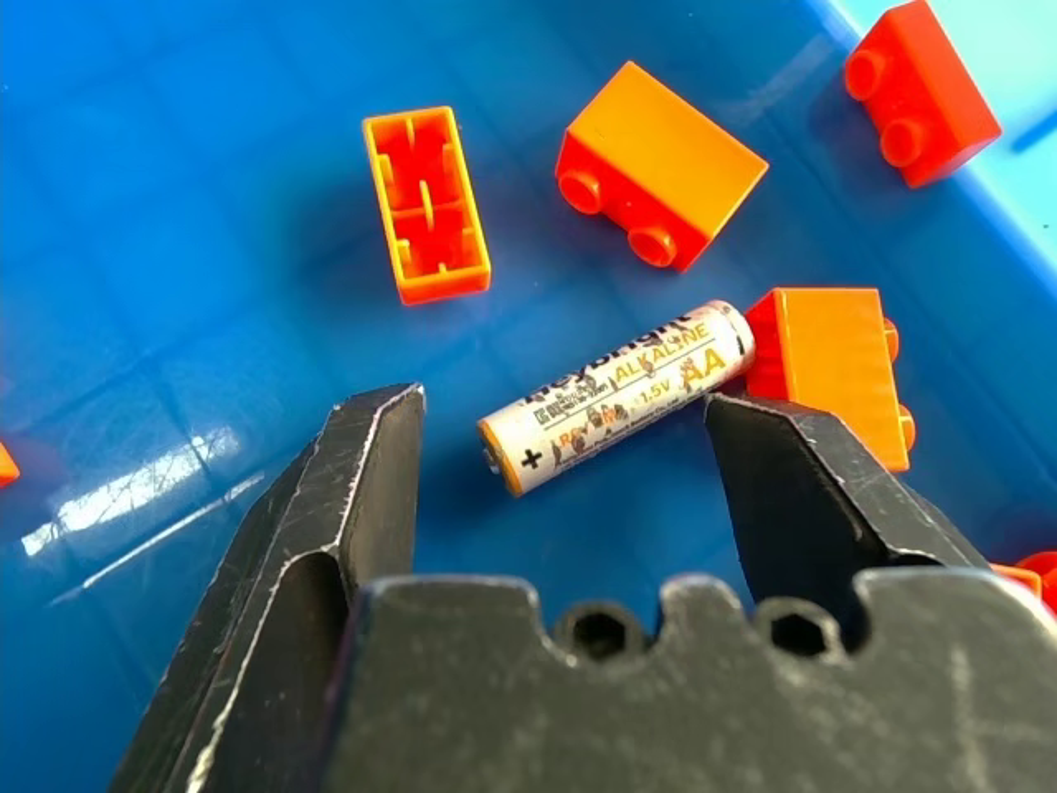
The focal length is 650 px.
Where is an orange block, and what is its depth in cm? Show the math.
Pixel: (834, 365)
Opposite edges: (744, 379), (895, 379)
Size in the image = 895 - 744 = 151 px
Physical size ~ 2.6 cm
Depth = focal length * physical size / size in the image = 650 * 2.6 / 151 = 11.2 cm
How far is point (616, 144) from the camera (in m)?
0.120
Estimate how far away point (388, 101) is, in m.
0.142
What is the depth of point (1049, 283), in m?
0.137
